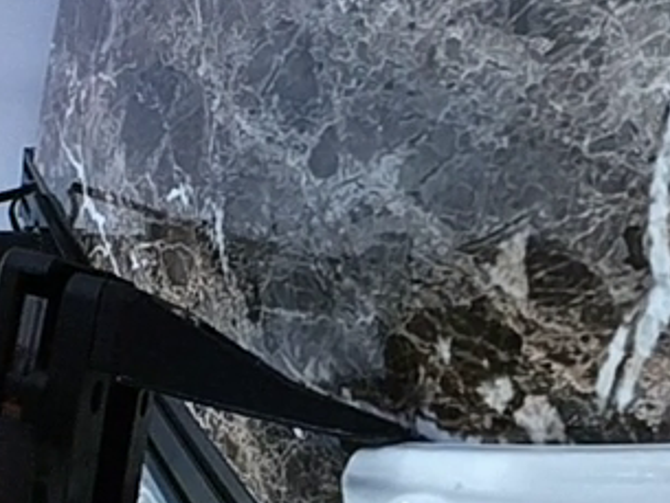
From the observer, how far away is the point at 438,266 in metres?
0.184

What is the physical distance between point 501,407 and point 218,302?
15.4 centimetres

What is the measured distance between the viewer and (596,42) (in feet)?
0.469

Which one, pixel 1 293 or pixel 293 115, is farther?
pixel 293 115

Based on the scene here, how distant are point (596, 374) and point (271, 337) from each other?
0.442 ft

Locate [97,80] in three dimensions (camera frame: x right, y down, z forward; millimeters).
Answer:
(-156, -110, 468)

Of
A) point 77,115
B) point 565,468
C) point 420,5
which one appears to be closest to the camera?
point 565,468

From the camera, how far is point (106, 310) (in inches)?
6.38

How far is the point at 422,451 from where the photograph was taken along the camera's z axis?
0.161 m

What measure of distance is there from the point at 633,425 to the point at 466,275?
56 mm

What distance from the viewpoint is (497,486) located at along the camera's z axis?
5.43 inches

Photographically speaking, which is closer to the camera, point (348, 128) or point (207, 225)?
point (348, 128)

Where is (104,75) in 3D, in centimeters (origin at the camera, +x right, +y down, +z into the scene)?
(-14.9, -11.0, 45.7)

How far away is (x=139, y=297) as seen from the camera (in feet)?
0.542

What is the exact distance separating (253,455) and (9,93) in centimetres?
54.0

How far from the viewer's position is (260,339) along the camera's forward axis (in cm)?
26.2

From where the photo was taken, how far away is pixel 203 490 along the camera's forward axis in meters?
0.308

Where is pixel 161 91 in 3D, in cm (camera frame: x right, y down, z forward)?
(-8.6, -7.8, 35.8)

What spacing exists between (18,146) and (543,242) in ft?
2.150

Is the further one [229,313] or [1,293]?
[229,313]

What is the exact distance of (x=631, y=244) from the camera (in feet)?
0.445

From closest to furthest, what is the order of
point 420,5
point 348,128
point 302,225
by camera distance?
1. point 420,5
2. point 348,128
3. point 302,225

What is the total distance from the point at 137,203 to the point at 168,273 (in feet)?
0.191
